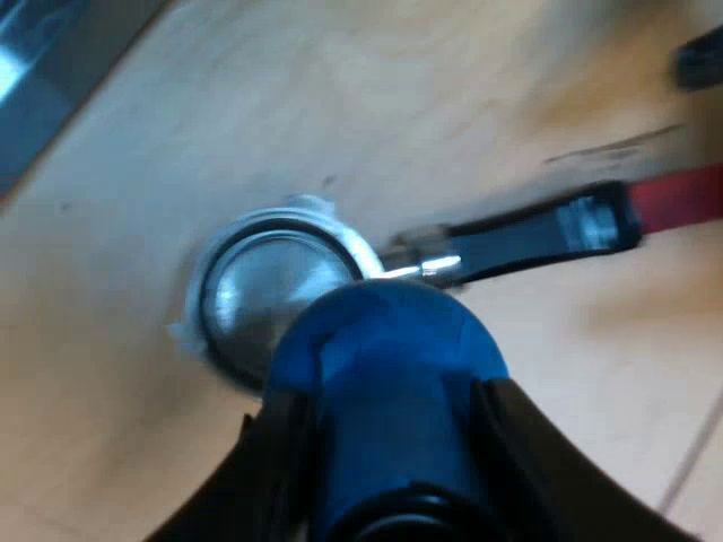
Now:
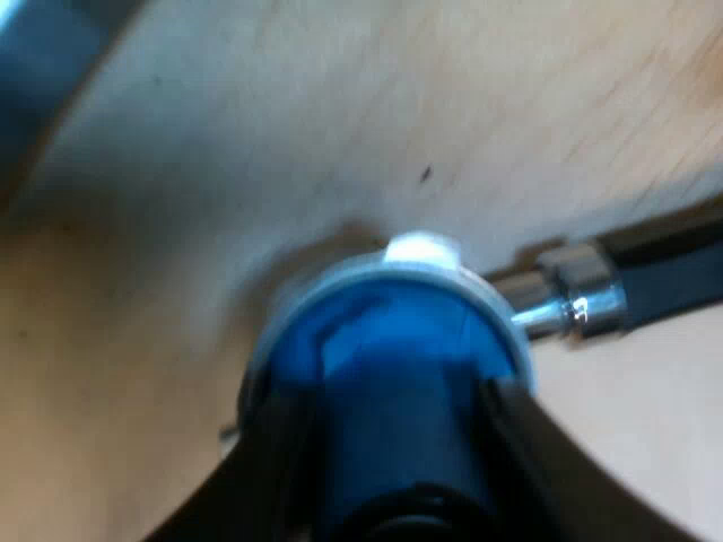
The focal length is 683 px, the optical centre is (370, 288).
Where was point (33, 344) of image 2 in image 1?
[32, 294]
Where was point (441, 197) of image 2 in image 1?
[338, 197]
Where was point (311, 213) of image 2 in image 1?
[242, 206]
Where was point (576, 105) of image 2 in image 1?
[435, 136]
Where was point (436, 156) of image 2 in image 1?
[335, 169]
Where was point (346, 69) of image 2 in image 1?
[269, 106]
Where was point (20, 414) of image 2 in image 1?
[20, 346]
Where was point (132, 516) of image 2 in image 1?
[103, 426]
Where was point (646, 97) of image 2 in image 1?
[485, 132]
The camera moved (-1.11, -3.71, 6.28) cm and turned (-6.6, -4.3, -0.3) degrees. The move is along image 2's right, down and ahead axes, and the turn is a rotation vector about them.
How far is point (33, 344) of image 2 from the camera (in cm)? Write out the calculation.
Match in image 1: (32, 294)
Lens distortion: small
Corrected for the turn = (32, 294) rotated by (6.6, 4.3, 0.3) degrees = (92, 215)
Disparity in y = 215 - 344 = -129 px
Pixels from centre = 215 - 288 = -73 px
Depth = (focal length × move down - pixels from centre × move ahead) / disparity = (683 × (-3.71) - (-73) × 6.28) / (-129) = (-2533.93 - (-458.44)) / (-129) = -2075.49 / (-129) = 16.1 cm
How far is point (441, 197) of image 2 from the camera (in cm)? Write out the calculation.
Match in image 1: (338, 197)
Lens distortion: small
Corrected for the turn = (338, 197) rotated by (6.6, 4.3, 0.3) degrees = (390, 115)
Disparity in y = 115 - 197 = -82 px
Pixels from centre = 115 - 288 = -173 px
Depth = (focal length × move down - pixels from centre × move ahead) / disparity = (683 × (-3.71) - (-173) × 6.28) / (-82) = (-2533.93 - (-1086.44)) / (-82) = -1447.49 / (-82) = 17.7 cm
